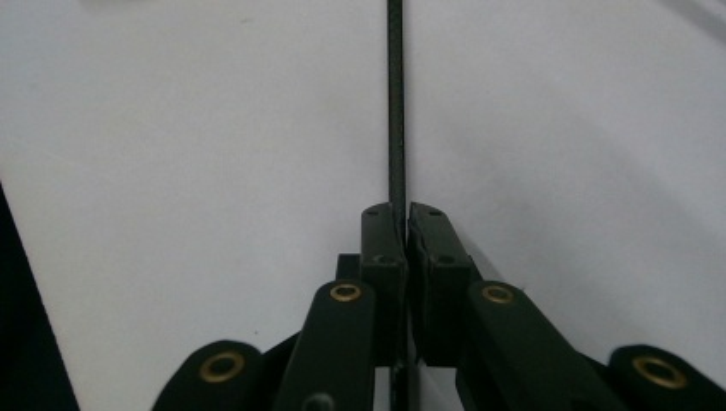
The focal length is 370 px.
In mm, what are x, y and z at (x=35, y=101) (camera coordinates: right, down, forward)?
(-129, -41, 146)

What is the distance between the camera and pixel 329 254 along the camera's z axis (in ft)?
0.369

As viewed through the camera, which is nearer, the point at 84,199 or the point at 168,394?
the point at 168,394

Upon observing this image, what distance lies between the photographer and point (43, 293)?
11.6cm

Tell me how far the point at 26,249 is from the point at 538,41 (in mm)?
191

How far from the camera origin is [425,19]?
0.143 m

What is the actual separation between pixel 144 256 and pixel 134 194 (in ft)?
0.076

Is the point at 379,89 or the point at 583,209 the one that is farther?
the point at 379,89

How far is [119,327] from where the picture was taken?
110 mm

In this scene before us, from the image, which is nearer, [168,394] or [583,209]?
[168,394]

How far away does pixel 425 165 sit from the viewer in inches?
4.74

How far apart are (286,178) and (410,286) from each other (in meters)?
0.059

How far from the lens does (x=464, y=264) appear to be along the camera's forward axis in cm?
7.0

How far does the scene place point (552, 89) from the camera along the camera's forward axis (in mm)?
127

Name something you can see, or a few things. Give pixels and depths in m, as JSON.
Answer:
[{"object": "chopstick", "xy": [394, 103], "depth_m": 0.129}]

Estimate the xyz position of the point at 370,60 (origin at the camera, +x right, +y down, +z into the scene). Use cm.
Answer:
(0.3, -5.4, 13.8)

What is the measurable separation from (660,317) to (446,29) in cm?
11.5

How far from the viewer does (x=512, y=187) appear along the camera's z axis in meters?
0.116
